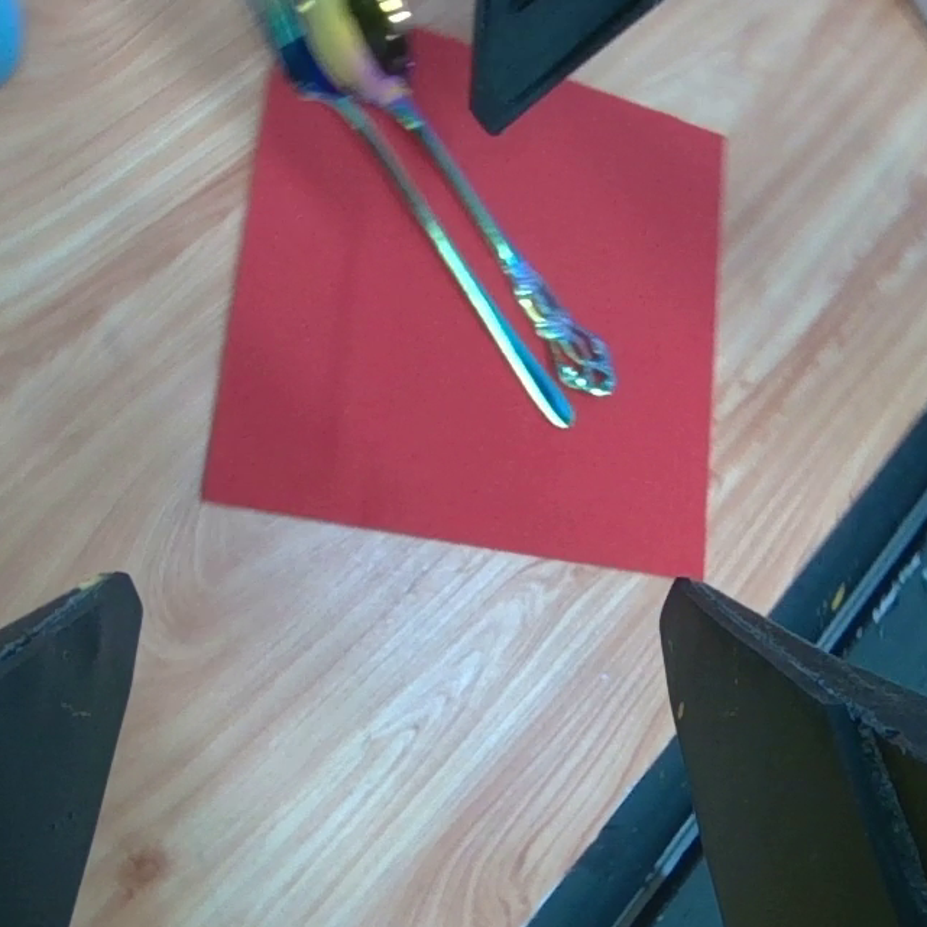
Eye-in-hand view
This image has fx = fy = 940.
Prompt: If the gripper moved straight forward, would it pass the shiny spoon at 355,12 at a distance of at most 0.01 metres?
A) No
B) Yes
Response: A

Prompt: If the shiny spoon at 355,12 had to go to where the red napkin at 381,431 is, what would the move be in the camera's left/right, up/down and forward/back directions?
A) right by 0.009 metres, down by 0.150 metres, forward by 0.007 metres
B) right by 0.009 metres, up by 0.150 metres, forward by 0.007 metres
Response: A

